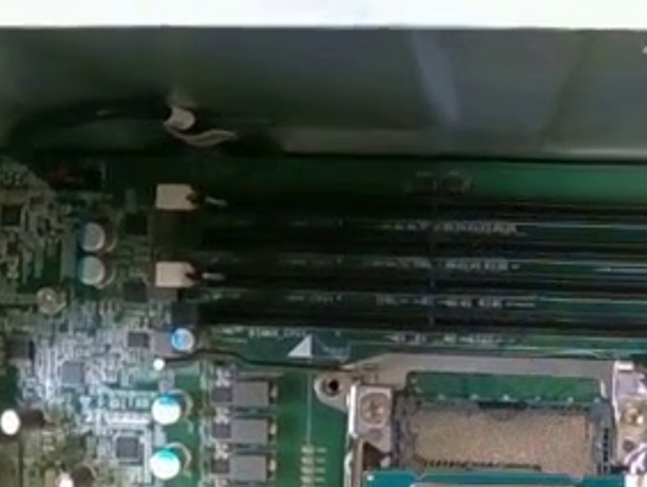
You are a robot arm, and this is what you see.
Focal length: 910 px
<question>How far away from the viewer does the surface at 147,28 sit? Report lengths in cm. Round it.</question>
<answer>11 cm</answer>
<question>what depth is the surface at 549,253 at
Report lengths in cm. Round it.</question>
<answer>24 cm</answer>
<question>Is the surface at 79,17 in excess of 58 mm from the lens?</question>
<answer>Yep</answer>
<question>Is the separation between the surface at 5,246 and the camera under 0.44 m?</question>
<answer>Yep</answer>
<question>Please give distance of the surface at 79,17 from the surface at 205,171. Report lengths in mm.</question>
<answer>154 mm</answer>
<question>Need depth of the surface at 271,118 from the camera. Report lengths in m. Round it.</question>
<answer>0.23 m</answer>
